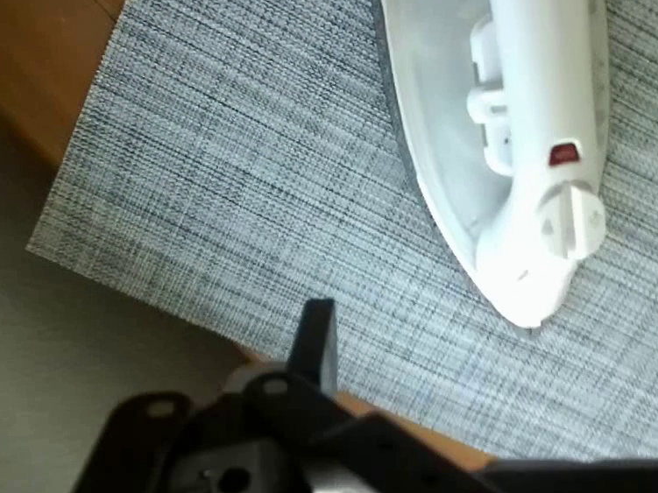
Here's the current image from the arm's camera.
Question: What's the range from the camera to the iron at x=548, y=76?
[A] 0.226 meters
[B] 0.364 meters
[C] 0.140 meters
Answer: [A] 0.226 meters

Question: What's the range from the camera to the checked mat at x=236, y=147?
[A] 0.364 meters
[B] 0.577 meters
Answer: [A] 0.364 meters

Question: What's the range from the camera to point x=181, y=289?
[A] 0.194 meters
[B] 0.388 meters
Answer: [B] 0.388 meters

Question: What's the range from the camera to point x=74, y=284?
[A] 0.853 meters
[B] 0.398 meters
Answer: [B] 0.398 meters

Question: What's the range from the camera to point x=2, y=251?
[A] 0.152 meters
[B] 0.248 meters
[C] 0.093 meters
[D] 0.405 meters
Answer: [D] 0.405 meters

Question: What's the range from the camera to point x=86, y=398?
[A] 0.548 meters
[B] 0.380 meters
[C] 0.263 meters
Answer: [B] 0.380 meters

